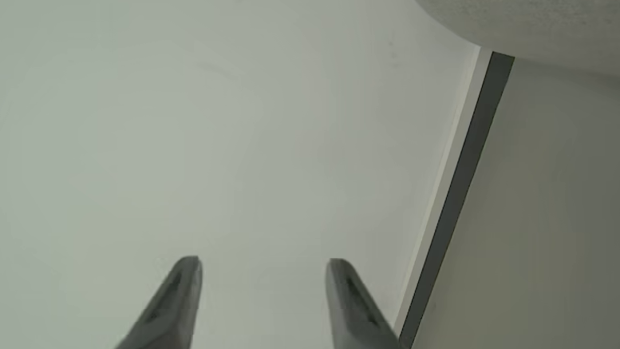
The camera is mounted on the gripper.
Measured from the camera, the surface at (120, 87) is 57 centimeters away.
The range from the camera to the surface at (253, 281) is 74 centimeters.
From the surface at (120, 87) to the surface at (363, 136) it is 38 centimeters.
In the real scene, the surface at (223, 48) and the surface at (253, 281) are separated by 41 centimeters, point to point.
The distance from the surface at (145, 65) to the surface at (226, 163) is 18 centimeters.
